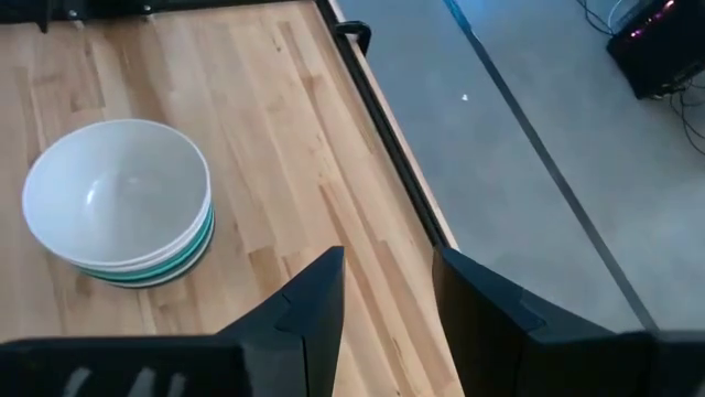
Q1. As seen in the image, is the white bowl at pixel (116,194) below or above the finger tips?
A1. above

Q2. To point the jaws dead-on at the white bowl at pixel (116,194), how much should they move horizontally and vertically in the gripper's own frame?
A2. left by 26.8 cm, down by 7.2 cm

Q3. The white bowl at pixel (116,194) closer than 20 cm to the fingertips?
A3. no

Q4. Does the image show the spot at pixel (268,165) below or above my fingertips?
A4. above

